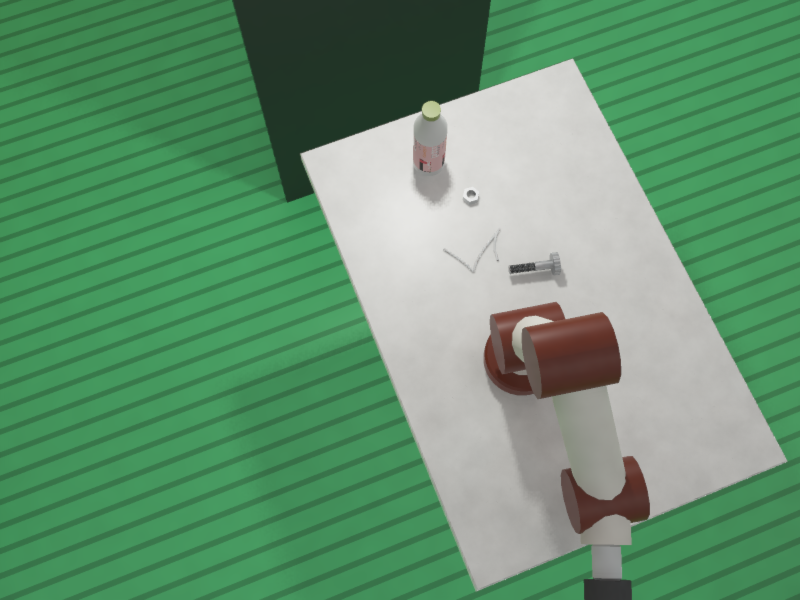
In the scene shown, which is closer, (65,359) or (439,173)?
(439,173)

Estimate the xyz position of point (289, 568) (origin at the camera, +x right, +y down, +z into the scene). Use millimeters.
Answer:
(-267, 650, 2310)

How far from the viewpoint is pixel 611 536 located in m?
1.335

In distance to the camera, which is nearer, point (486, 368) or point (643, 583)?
point (486, 368)

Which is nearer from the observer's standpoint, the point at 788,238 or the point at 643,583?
the point at 643,583

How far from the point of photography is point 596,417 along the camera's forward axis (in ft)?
4.057

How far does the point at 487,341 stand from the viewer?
5.079 ft

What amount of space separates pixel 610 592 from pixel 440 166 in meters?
0.759

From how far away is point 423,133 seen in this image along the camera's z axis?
5.117ft

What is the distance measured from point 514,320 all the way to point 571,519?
0.303 meters

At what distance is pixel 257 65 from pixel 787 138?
1553 millimetres

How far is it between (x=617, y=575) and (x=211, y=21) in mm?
2114

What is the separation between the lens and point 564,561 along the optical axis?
2312mm

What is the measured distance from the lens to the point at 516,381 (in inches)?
59.95

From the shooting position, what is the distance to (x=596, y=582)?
4.362 feet

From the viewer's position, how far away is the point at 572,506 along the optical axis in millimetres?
1371

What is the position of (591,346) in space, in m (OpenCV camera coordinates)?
(0.234, 0.057, 1.168)
